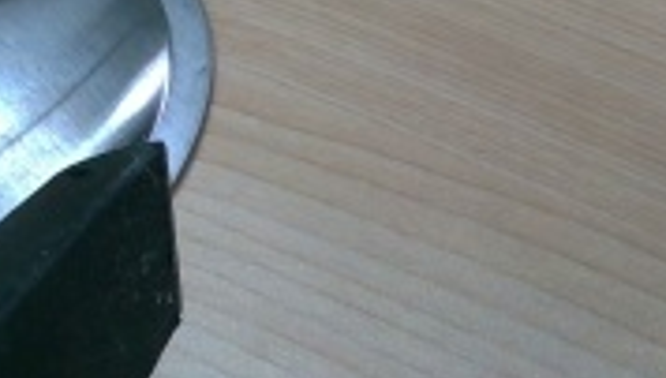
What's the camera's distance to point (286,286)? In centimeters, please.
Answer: 16.7cm.
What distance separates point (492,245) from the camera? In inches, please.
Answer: 6.6in from the camera.
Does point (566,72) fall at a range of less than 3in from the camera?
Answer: No.
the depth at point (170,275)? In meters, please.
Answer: It's about 0.100m away.
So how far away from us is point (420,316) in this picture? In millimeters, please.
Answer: It's roughly 161mm from the lens.
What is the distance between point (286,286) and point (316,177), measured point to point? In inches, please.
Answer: ~1.0in
